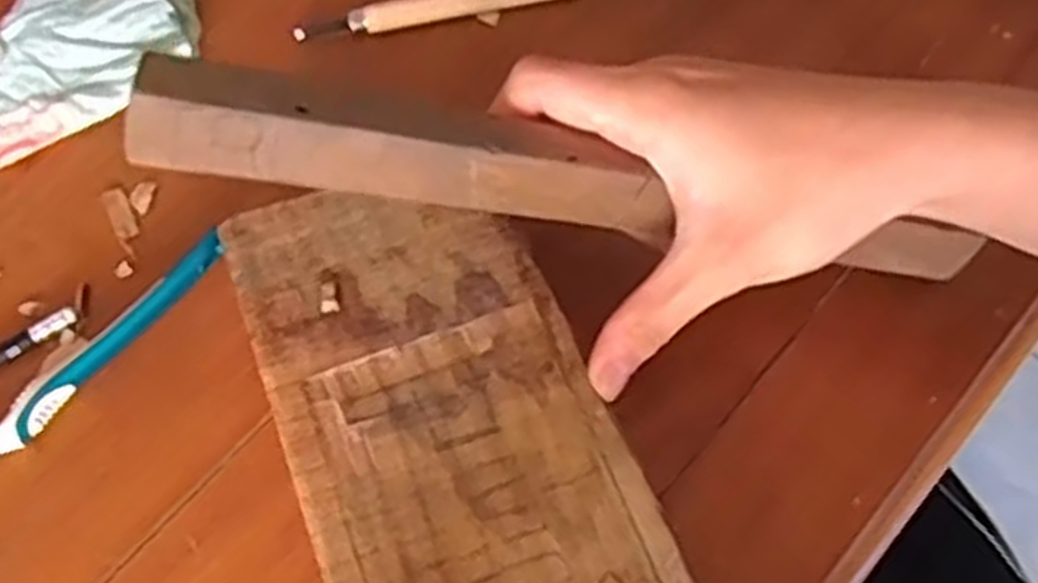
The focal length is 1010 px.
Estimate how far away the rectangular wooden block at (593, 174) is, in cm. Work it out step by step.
Endpoints: (129, 108), (984, 240)
Real size ~ 30.1 cm
Size in pixels = sqrt((984 - 129)**2 + (240 - 108)**2) = 865 px
Distance = focal length * real size / size in pixels = 1010 * 30.1 / 865 = 35.1 cm
